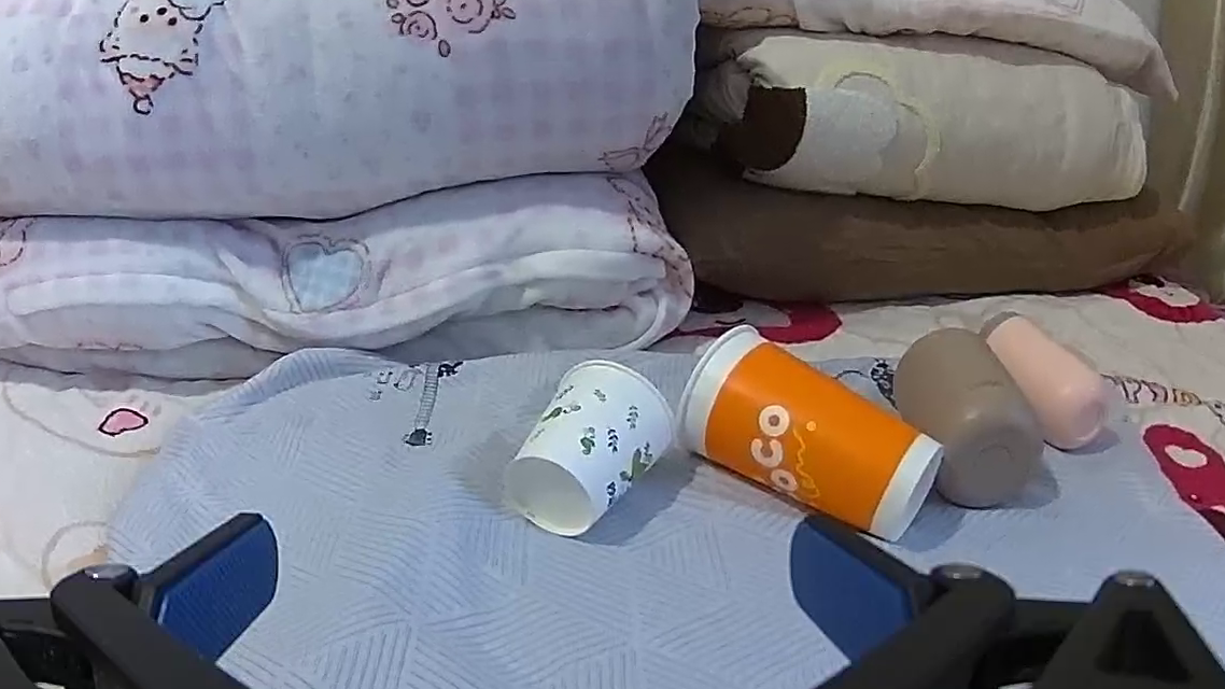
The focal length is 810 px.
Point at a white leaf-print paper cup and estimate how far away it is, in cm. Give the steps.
Location: (588, 446)
Edges: (532, 522), (644, 376)
Span in the image = sqrt((644 - 532)^2 + (522 - 376)^2) = 184 px
True span ≈ 10.0 cm
Depth = focal length * true span / span in the image = 810 * 10.0 / 184 = 44.0 cm
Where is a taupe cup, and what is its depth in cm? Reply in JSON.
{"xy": [967, 432], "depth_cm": 39.0}
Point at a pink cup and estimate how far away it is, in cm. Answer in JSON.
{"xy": [1049, 379], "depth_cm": 45.7}
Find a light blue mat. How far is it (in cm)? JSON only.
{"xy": [407, 586], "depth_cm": 36.4}
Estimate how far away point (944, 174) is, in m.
0.678
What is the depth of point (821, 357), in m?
0.630
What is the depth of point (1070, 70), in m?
0.665
